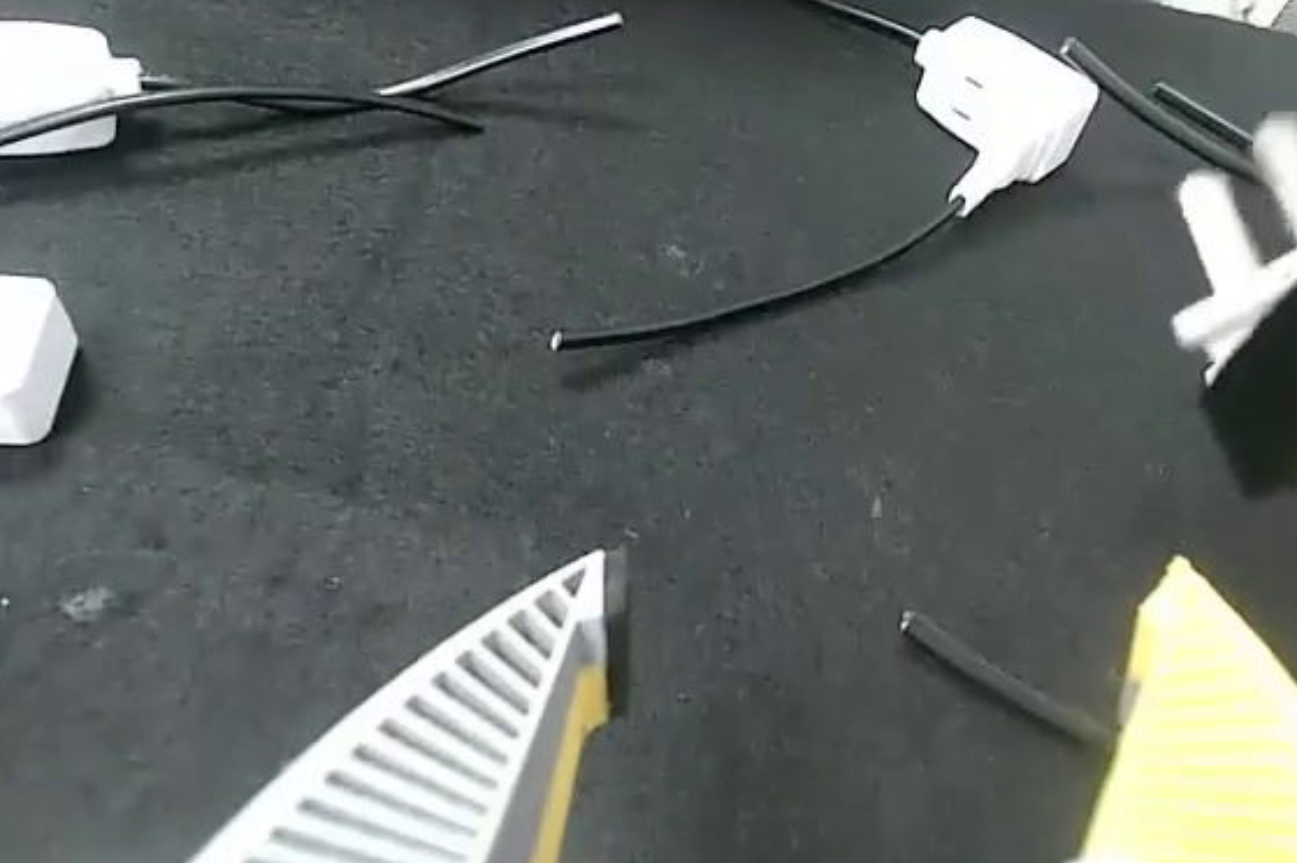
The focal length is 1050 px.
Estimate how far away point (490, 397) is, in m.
0.233
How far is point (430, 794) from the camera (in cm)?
9.1
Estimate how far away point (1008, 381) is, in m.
0.264
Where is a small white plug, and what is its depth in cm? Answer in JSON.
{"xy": [1017, 105], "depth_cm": 30.3}
